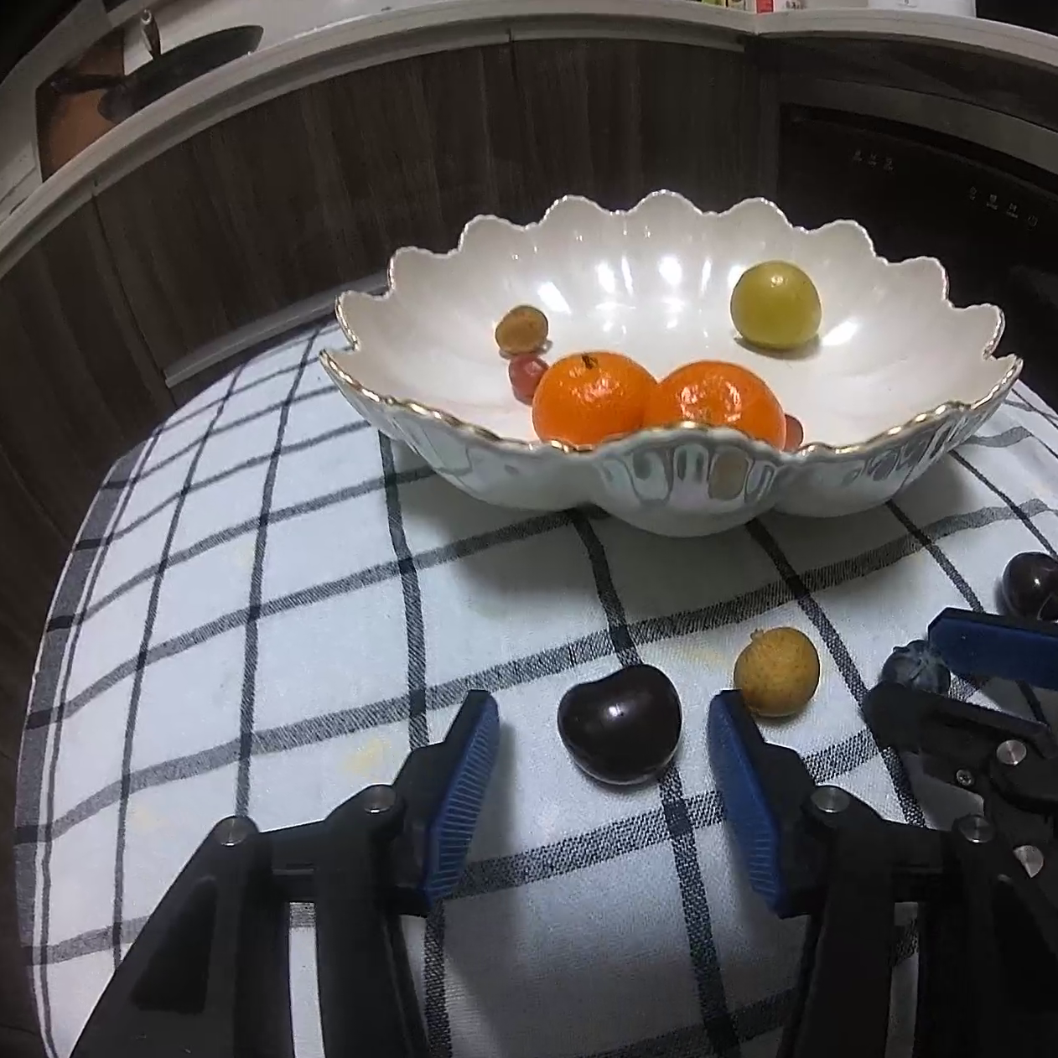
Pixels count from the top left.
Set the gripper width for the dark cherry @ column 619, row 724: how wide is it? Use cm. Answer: 2.7 cm
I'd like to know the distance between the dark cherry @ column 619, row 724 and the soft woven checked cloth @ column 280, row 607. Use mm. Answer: 130 mm
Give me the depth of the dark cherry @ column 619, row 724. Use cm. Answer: 11.0 cm
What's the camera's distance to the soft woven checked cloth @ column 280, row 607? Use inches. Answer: 6.2 in
